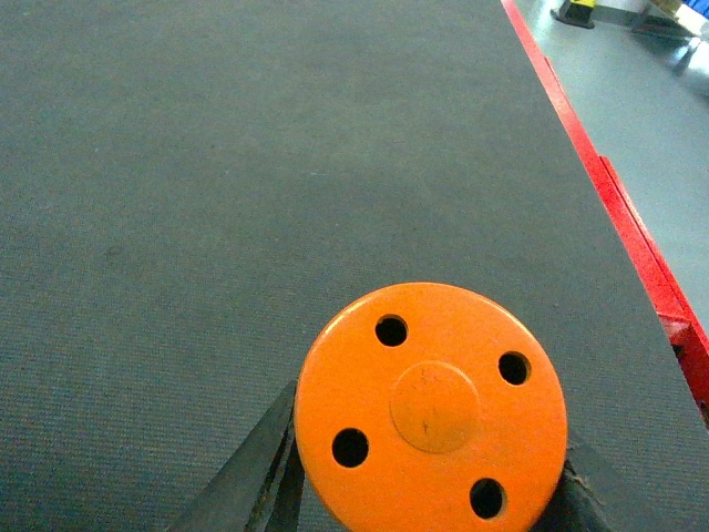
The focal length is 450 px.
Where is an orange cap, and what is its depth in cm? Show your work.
Position in the image: (432, 405)
Edge pixels: (295, 407), (564, 407)
Span in the image = 564 − 295 = 269 px
True span ≈ 4.5 cm
Distance = focal length × true span ÷ span in the image = 450 × 4.5 ÷ 269 = 7.5 cm
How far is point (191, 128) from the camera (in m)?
0.39
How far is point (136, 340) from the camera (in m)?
0.25
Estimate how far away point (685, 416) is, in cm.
27.2
